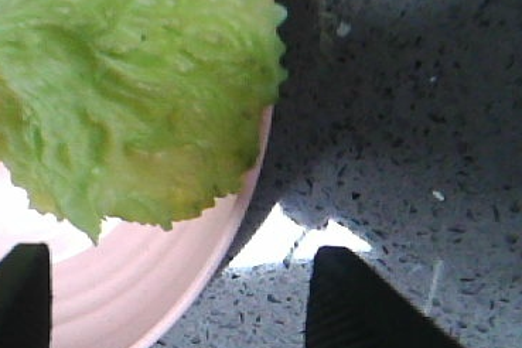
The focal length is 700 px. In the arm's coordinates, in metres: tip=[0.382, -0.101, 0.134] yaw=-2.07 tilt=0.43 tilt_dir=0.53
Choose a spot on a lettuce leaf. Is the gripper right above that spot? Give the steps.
Lettuce leaf: at (75, 36)
Where the gripper would land: (281, 195)
Offset right in the picture ≈ -0.048 m
Offset up in the picture ≈ 0.041 m
Picture right, in the arm's axes = (cos(yaw), sin(yaw)) = (cos(-2.07), sin(-2.07)) = (-0.479, -0.878)
Picture up, in the arm's axes = (-sin(yaw), cos(yaw)) = (0.878, -0.479)
Move = offset right × picture right + offset up × picture up = -0.048 × (-0.479, -0.878) + 0.041 × (0.878, -0.479) = (0.059, 0.023) m
Goal = tip + move = (0.382, -0.101) + (0.059, 0.023) = (0.441, -0.078) m
Length of the move = √(0.059² + 0.023²) = 0.063 m
Lined up (within 0.02 m)? 0.063 ≥ 0.02, so no
